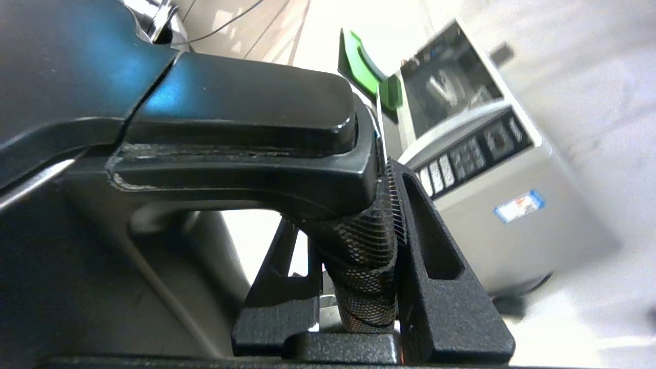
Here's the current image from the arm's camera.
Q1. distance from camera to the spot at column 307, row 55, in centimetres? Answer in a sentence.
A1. From the viewpoint of this photo, the spot at column 307, row 55 is 84.8 cm away.

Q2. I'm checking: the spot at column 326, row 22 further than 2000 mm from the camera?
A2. Nope

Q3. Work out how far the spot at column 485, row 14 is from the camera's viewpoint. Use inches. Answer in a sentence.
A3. The camera sees the spot at column 485, row 14 at a depth of 53.9 in.

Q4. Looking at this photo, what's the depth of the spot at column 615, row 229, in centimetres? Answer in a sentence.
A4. The spot at column 615, row 229 has a depth from the camera of 66.9 cm.

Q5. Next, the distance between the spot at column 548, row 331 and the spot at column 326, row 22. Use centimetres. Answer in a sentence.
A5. The distance separating the spot at column 548, row 331 and the spot at column 326, row 22 is roughly 104.0 cm.

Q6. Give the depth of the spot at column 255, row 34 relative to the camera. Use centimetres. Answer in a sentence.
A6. The spot at column 255, row 34 sits 145.5 cm from the camera.

